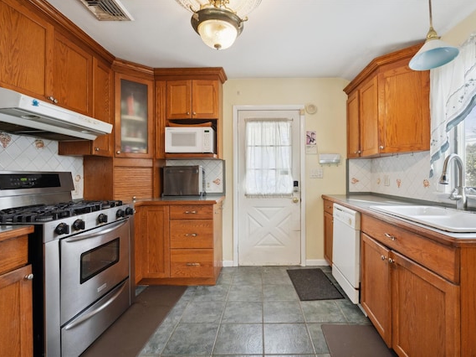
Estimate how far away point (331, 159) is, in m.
2.984
